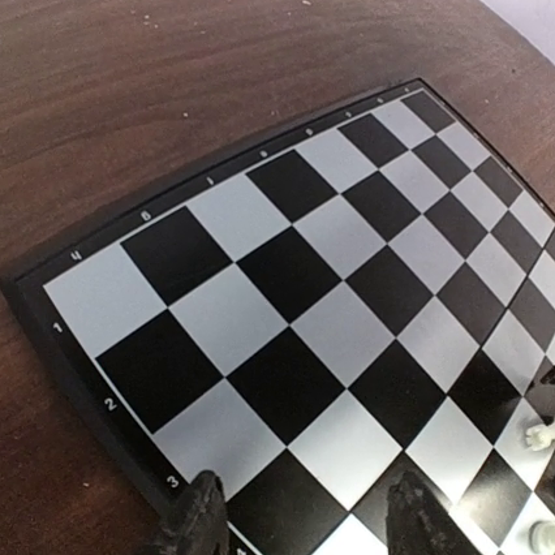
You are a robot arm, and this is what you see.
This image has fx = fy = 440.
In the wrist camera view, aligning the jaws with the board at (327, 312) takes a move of 0.3 in right and 0.0 in up.
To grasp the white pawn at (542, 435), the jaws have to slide right.
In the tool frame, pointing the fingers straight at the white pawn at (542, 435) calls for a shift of 4.3 in right and 2.2 in down.
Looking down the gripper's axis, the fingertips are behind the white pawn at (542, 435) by 2.5 in.
